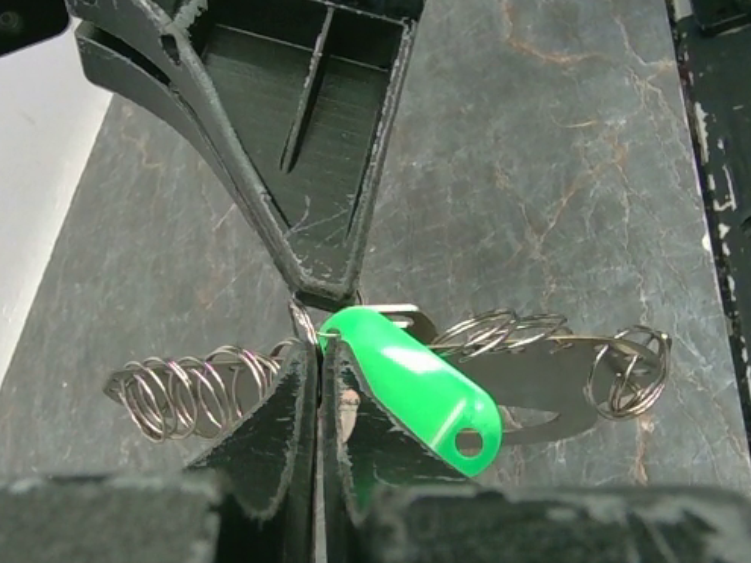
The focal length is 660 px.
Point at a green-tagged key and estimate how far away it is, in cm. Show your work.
Location: (439, 402)
Endpoints: (336, 314), (496, 452)
Span in pixels = √((496 - 336)² + (452 - 314)²) = 211 px
Real span ≈ 4.6 cm
Depth = focal length · real span / span in pixels = 660 · 4.6 / 211 = 14.4 cm
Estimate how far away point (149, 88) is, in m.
0.20
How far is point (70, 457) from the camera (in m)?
0.59
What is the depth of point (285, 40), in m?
0.19
